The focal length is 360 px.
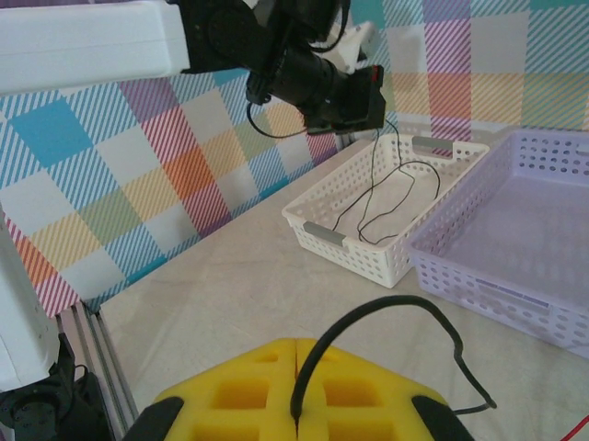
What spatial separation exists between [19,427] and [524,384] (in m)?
0.509

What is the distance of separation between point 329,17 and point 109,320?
1.934 feet

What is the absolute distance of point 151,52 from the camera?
0.286 meters

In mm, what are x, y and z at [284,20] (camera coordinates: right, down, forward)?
(-5, -184, 327)

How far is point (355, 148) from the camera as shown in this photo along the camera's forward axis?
899 millimetres

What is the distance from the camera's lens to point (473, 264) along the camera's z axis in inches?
19.49

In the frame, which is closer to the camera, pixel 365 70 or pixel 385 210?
pixel 365 70

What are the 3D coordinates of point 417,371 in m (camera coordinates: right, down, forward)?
(0.141, 0.167, 0.399)

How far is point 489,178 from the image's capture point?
1.869 ft

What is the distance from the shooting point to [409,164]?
2.314 ft

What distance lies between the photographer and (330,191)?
0.654m

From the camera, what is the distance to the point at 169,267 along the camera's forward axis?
0.710 metres

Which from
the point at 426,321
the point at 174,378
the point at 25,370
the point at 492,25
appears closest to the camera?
the point at 25,370

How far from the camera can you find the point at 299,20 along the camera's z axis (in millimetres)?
327

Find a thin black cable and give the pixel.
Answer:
[405,301]

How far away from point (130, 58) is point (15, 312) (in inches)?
9.97

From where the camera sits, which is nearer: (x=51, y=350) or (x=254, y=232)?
(x=51, y=350)

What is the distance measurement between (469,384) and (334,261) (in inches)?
9.98
